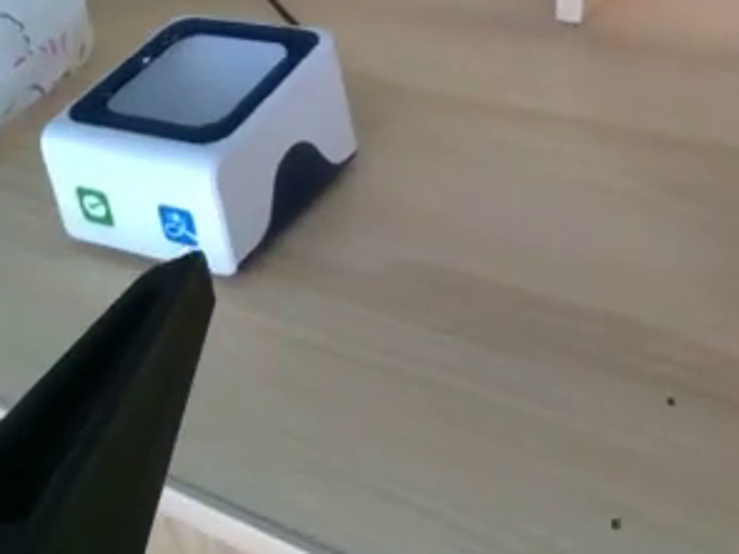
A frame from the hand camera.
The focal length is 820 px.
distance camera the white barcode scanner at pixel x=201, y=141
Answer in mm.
About 331 millimeters.

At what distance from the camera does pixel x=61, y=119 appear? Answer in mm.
About 366 millimeters.

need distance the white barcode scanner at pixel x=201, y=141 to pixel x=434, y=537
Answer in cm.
About 17.7 centimeters.

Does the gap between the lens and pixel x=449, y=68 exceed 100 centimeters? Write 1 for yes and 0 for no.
0

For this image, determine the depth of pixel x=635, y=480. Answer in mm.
About 246 millimeters.

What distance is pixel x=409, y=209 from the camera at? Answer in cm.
About 38.0 centimeters.

